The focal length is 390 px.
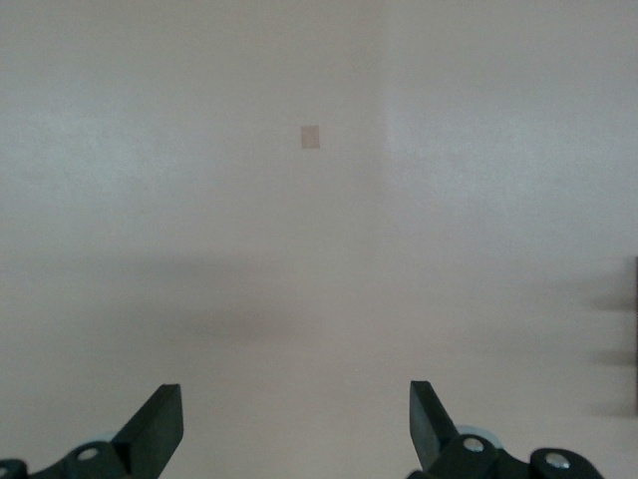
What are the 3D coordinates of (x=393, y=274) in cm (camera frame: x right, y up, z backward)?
(9.7, -4.2, -52.7)

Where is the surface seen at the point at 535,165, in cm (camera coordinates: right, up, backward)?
(28.2, 10.4, -50.6)

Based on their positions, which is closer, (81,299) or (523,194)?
(523,194)

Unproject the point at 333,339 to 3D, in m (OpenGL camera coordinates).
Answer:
(0.016, -0.134, -0.538)

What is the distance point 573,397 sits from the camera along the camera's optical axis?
1.745 feet

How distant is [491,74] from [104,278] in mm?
596

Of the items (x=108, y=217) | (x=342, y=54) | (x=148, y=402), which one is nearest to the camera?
(x=148, y=402)

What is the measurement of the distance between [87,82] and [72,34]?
0.064m

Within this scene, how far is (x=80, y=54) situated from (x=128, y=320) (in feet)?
1.212

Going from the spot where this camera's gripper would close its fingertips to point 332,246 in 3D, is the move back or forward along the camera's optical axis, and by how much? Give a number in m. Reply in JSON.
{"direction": "forward", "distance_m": 0.363}

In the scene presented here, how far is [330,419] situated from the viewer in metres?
0.549

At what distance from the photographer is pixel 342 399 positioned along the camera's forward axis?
546mm

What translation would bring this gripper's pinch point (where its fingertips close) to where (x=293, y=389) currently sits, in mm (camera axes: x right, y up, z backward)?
(-30, -145, -383)

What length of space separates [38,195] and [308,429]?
1.656ft

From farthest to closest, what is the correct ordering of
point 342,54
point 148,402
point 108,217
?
1. point 108,217
2. point 342,54
3. point 148,402

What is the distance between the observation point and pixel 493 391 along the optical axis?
0.536 meters

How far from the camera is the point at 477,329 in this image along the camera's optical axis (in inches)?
20.83

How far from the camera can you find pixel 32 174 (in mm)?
534

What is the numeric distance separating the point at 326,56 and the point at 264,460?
571 mm

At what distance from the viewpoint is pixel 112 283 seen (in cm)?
54.4

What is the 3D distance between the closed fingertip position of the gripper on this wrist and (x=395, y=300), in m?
0.383

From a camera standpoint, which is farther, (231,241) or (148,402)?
(231,241)

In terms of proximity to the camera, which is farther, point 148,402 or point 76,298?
point 76,298

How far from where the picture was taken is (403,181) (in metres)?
0.515

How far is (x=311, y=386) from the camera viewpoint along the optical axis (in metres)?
0.546

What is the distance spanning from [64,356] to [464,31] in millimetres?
712

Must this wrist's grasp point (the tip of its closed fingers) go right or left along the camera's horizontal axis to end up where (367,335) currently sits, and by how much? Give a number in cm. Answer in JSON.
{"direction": "right", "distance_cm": 7.3}
